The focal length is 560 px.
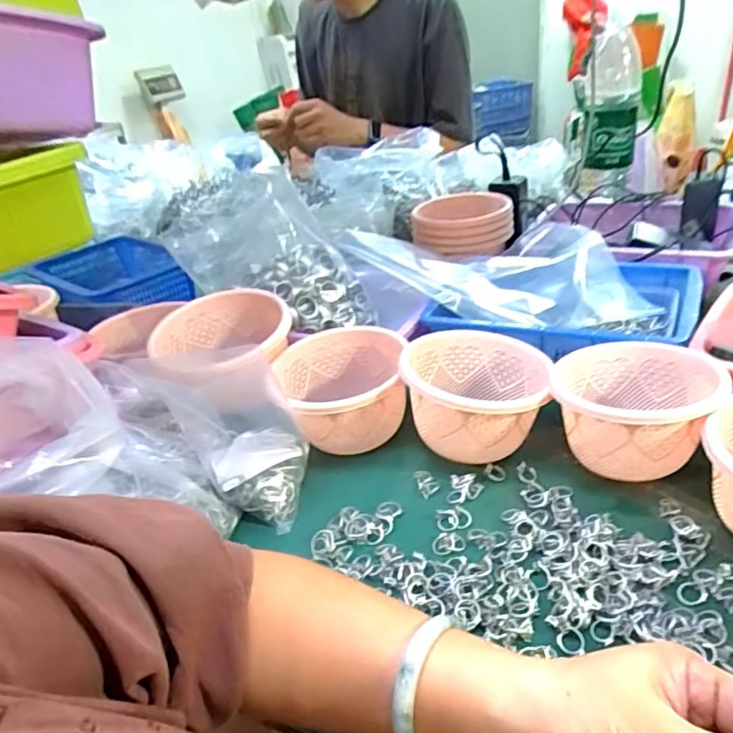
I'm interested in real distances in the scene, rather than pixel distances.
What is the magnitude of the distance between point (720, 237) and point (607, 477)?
1.688 feet

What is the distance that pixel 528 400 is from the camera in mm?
482

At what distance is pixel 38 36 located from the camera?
535mm

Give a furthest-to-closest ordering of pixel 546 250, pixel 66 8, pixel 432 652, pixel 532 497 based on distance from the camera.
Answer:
pixel 546 250, pixel 66 8, pixel 532 497, pixel 432 652

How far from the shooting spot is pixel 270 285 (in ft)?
2.38

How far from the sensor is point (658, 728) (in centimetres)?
17.2

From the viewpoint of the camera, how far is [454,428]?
0.50 m

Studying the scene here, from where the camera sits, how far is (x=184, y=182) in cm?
152.7

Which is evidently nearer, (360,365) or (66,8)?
(66,8)

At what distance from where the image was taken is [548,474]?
0.51 metres

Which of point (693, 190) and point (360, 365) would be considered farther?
point (693, 190)

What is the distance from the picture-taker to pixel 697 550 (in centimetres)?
39.2

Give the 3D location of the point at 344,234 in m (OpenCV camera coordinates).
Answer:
(-0.021, -0.174, 0.838)

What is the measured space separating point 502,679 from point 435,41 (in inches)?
54.00

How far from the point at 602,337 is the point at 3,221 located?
0.55m

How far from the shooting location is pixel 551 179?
3.680 feet

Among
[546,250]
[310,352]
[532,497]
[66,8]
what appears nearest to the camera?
[532,497]

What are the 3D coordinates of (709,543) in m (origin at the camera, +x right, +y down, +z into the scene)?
(0.278, 0.142, 0.399)

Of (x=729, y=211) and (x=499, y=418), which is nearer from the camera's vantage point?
(x=499, y=418)

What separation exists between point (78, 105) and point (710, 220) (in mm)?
783

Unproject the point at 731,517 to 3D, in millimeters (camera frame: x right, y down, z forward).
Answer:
(282, 115, 381)

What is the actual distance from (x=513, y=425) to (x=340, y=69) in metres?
1.41

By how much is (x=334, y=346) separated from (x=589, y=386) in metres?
0.28
